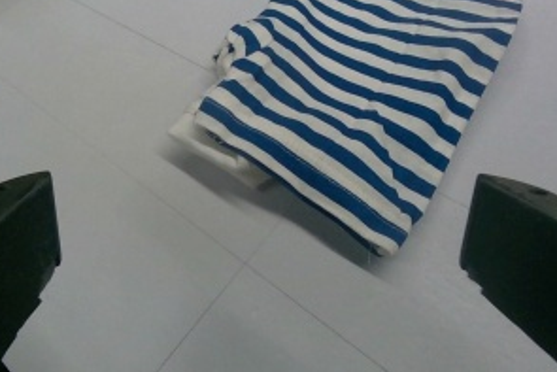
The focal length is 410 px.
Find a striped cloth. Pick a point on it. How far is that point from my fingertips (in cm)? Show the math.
Where the fingertips would meet: pixel (252, 184), depth ≈ 11.2 cm
Striped cloth: pixel (355, 70), depth ≈ 25.0 cm
Ahead = object depth - fingertip depth = 25.0 - 11.2 = 13.8 cm
Right of the fingertips ≈ 7.4 cm
Down from the fingertips ≈ -6.1 cm
Total distance = √(ahead² + right² + down²) = √(13.8² + 7.4² + (-6.1)²) = 16.8 cm
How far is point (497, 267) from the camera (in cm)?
8.3
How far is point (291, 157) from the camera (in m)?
0.204
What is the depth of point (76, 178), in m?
0.247
